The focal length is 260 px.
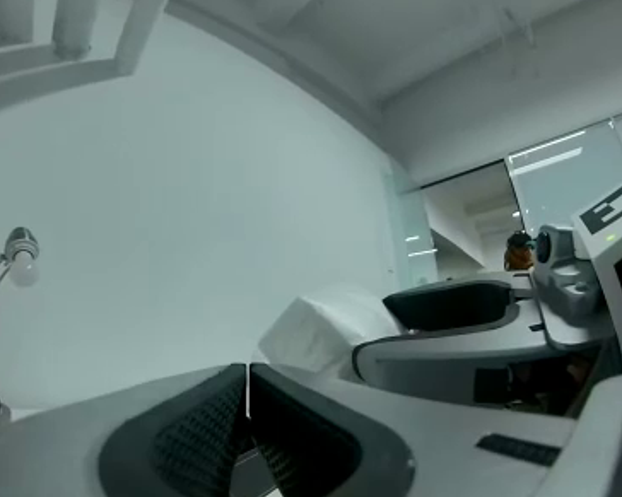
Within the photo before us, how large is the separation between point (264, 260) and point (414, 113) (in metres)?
2.81

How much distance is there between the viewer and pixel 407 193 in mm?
2455

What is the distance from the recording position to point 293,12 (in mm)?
1673

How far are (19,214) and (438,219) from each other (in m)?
4.46

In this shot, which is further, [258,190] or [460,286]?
[258,190]

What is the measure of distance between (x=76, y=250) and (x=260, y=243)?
657mm

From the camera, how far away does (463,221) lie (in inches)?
207.43

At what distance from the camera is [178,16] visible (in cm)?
105.8

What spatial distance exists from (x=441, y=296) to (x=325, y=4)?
8.947 ft

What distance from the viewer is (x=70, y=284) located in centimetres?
48.2

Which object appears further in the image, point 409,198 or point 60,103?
point 409,198

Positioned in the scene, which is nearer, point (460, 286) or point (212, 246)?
point (460, 286)

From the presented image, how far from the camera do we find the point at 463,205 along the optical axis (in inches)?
202.75

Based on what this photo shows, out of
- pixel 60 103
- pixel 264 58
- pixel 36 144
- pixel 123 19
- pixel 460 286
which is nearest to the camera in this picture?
pixel 460 286

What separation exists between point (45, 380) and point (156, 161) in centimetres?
74.1

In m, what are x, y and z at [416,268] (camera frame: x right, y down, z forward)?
(0.914, 0.178, 2.258)

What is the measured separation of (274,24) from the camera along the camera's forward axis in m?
1.73

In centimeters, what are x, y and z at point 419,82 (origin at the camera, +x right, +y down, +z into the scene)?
(139.1, -194.6, 279.9)

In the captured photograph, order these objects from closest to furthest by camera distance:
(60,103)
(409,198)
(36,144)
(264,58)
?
(36,144) < (60,103) < (264,58) < (409,198)

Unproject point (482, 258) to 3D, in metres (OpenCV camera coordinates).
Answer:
(4.412, 0.278, 6.356)

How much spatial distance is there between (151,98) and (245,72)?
61.4 cm

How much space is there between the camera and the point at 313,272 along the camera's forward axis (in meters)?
1.22

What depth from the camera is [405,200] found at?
2.39 meters
